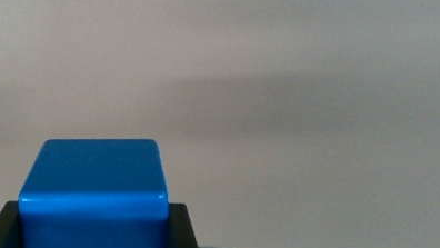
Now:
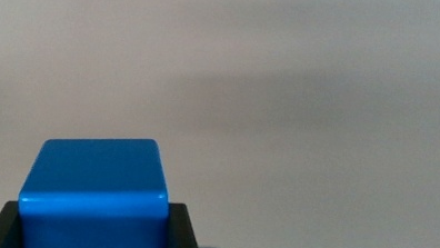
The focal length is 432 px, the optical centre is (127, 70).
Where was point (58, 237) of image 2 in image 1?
moved
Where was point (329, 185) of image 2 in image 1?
[338, 202]
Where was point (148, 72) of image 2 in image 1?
[133, 84]
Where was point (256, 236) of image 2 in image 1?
out of view
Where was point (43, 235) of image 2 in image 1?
moved
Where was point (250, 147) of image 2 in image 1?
[250, 163]
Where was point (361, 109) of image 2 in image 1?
[373, 118]
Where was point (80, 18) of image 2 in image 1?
[55, 25]
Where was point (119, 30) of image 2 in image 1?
[99, 37]
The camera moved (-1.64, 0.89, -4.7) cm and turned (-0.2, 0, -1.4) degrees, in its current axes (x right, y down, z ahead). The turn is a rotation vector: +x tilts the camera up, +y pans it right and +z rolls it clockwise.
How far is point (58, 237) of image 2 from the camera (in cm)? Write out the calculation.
Match in image 1: it moved, so can't triangulate
Depth by eye ≈ 14.0 cm
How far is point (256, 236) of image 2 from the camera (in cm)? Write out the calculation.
Match in image 1: out of view, so can't triangulate
Depth by eye ≈ 49.6 cm
